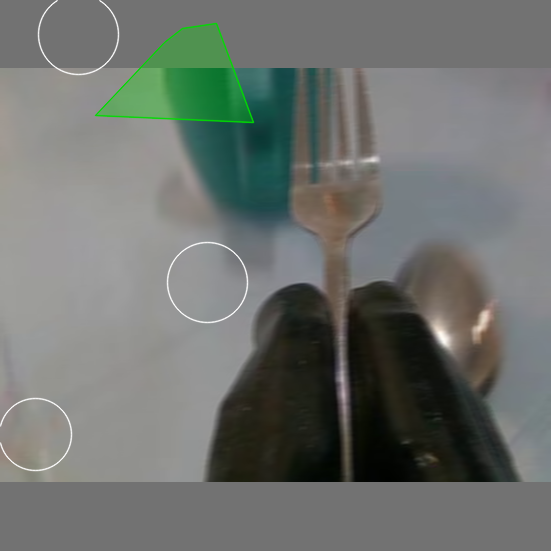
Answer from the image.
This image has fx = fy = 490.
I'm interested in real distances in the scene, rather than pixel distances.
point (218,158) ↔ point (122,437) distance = 119 mm
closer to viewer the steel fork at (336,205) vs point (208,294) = The steel fork at (336,205)
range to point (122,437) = 149 mm
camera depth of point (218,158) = 210 mm
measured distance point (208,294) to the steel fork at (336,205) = 92 mm
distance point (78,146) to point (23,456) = 245 mm
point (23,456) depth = 147 mm
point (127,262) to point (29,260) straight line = 48 mm
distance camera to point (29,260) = 229 mm
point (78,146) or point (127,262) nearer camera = Point (127,262)
